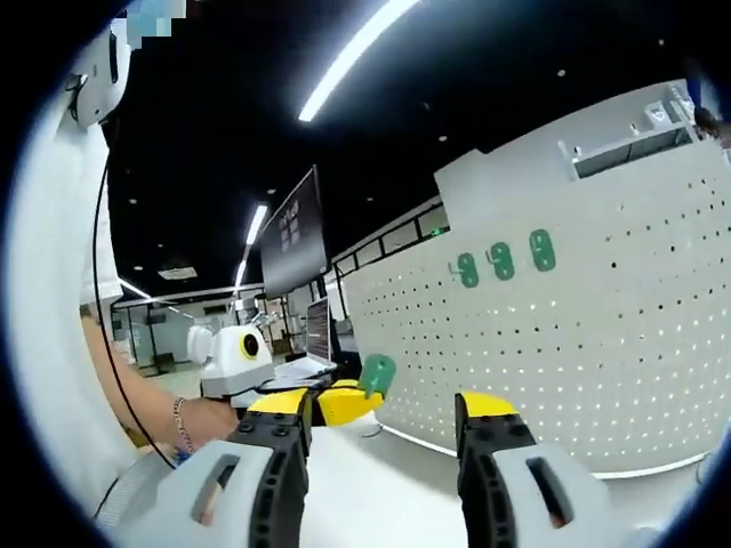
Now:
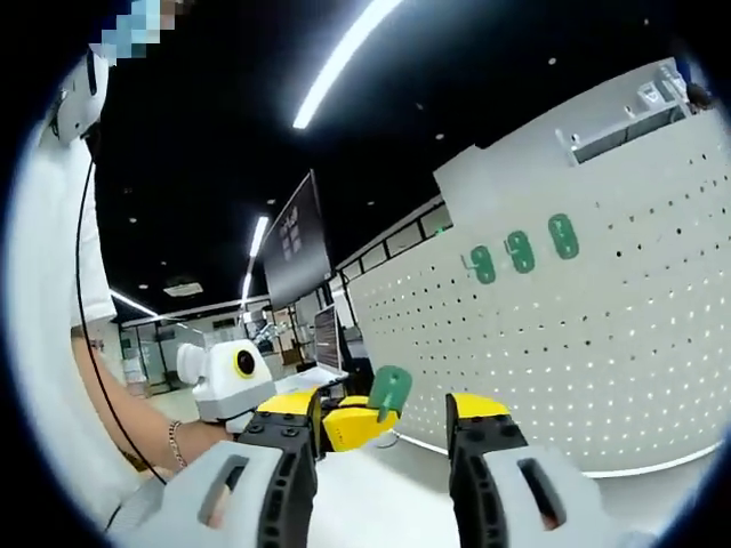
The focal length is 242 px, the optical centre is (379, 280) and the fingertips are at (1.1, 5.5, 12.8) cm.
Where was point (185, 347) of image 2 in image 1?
[195, 329]
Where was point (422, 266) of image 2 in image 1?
[412, 267]
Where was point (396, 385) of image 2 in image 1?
[382, 371]
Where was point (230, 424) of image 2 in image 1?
[234, 399]
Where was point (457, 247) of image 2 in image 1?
[445, 252]
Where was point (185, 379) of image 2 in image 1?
[195, 358]
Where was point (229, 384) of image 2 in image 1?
[235, 363]
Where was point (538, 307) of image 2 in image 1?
[519, 312]
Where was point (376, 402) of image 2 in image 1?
[364, 384]
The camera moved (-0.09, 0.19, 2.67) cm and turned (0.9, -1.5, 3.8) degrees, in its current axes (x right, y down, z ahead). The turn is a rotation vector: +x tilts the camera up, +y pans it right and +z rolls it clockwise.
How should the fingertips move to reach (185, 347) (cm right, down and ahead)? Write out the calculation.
Same point in image 1: (195, 329)
Lens distortion: too large to triangulate
Depth by eye ≈ 16.0 cm
Right of the camera ≈ -17.5 cm
Down from the camera ≈ 6.1 cm
Offset = (right, down, depth) - fingertips = (-17.5, 6.1, 16.0) - (1.1, 5.5, 12.8) = (-18.6, 0.6, 3.2) cm
If I closed now, would that point be between the fingertips? no
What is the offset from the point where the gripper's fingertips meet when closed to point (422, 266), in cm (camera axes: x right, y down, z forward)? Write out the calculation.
Same point in image 1: (412, 267)
Lens distortion: small
Without the rotation = (412, 267) rotated by (-0.9, 1.5, -3.8) degrees = (418, 268)
Parallax in x = 418 - 422 = -4 px, too small to triangulate
Depth by eye ≈ 34.2 cm
Right of the camera = (x - centre x) · depth / focal length = (422 - 379) · 34.2 / 242 = 6.1 cm
Down from the camera = (y - centre y) · depth / focal length = (266 - 280) · 34.2 / 242 = -2.0 cm
Offset = (right, down, depth) - fingertips = (6.1, -2.0, 34.2) - (1.1, 5.5, 12.8) = (5.0, -7.5, 21.4) cm
If I closed now, would that point be between the fingertips? no
